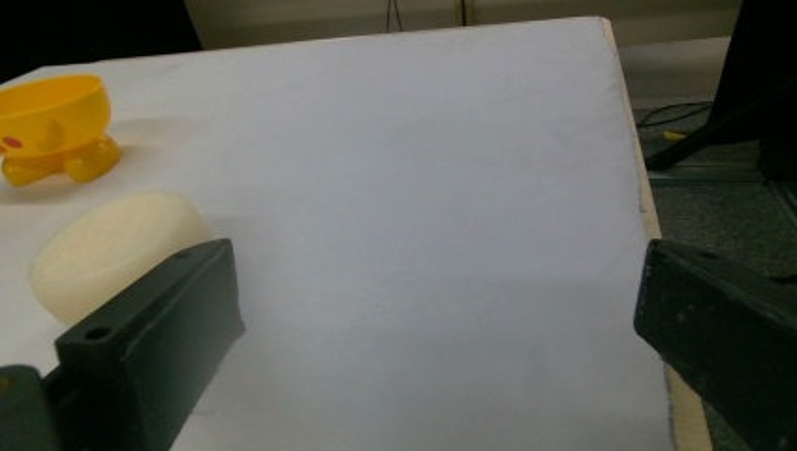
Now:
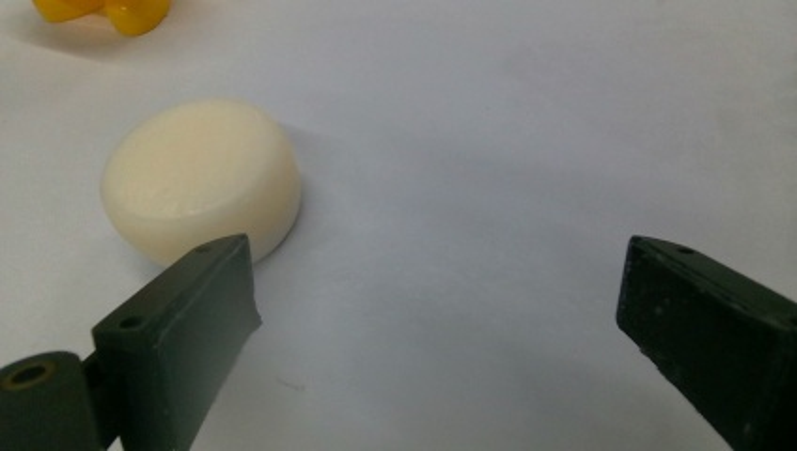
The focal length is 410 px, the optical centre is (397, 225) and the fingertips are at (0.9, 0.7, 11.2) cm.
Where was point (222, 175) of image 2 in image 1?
[136, 237]
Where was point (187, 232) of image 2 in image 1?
[102, 284]
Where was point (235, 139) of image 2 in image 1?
[150, 212]
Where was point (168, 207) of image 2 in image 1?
[86, 268]
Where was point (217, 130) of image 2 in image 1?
[135, 210]
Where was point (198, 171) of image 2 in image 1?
[116, 239]
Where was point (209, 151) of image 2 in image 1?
[127, 224]
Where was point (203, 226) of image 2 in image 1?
[117, 277]
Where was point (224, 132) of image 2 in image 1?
[142, 209]
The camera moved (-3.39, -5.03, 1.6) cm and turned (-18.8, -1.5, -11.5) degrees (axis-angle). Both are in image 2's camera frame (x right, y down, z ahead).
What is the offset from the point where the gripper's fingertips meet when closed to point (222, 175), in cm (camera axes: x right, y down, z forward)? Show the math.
In image 1: (136, 237)
Lens distortion: small
Corrected for the turn = (136, 237) rotated by (18.8, 1.5, 11.5) degrees = (151, 45)
Shift in y = 45 - 175 = -130 px
Pixels from centre = 45 - 225 = -180 px
Depth = (focal length × move down - pixels from centre × move ahead) / shift = (410 × (-5.03) - (-180) × 1.6) / (-130) = (-2062.3 - (-288)) / (-130) = -1774.3 / (-130) = 13.6 cm
Right of the camera = (x - centre x) × depth / focal length = (222 - 397) × 13.6 / 410 = -5.8 cm
Down from the camera = (y - centre y) × depth / focal length = (175 - 225) × 13.6 / 410 = -1.7 cm
Offset = (right, down, depth) - fingertips = (-5.8, -1.7, 13.6) - (0.9, 0.7, 11.2) = (-6.7, -2.4, 2.4) cm
Between the fingers? no
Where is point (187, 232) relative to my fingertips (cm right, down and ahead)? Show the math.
In image 1: (102, 284)
Lens distortion: small
Corrected for the turn = (102, 284) rotated by (18.8, 1.5, 11.5) degrees = (117, 89)
Shift in y = 89 - 232 = -143 px
Pixels from centre = 89 - 225 = -136 px
Depth = (focal length × move down - pixels from centre × move ahead) / shift = (410 × (-5.03) - (-136) × 1.6) / (-143) = (-2062.3 - (-217.6)) / (-143) = -1844.7 / (-143) = 12.9 cm
Right of the camera = (x - centre x) × depth / focal length = (187 - 397) × 12.9 / 410 = -6.6 cm
Down from the camera = (y - centre y) × depth / focal length = (232 - 225) × 12.9 / 410 = 0.2 cm
Offset = (right, down, depth) - fingertips = (-6.6, 0.2, 12.9) - (0.9, 0.7, 11.2) = (-7.5, -0.5, 1.7) cm
Between the fingers? no
